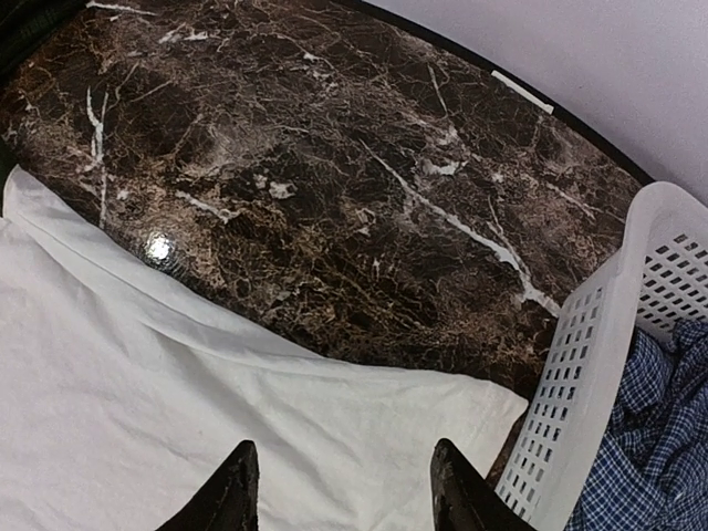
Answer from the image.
> What's the camera depth reading for the blue-and-white check shirt at column 653, row 444 (cm)? Roughly is fine.
16
> Please verify whether the lens is less than 40 cm from pixel column 386, row 294. True or false?
true
> between pixel column 542, row 113 and pixel column 216, row 398 which is further from camera
pixel column 542, row 113
